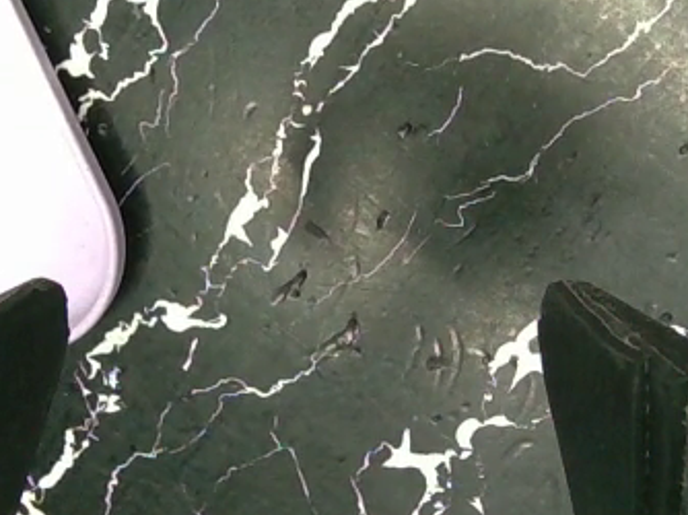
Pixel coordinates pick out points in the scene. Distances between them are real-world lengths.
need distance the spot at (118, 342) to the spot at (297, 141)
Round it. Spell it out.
Nine centimetres
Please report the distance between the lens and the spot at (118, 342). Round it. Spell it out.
Twenty-five centimetres
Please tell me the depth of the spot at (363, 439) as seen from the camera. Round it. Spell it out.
Twenty-five centimetres
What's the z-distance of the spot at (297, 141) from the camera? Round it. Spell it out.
Twenty-three centimetres
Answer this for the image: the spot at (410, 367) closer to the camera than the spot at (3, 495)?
Nope
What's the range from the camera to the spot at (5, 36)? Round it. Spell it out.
Twenty-three centimetres
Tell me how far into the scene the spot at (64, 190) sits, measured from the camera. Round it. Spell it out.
Twenty-four centimetres
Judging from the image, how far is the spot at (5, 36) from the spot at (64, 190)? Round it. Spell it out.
Five centimetres
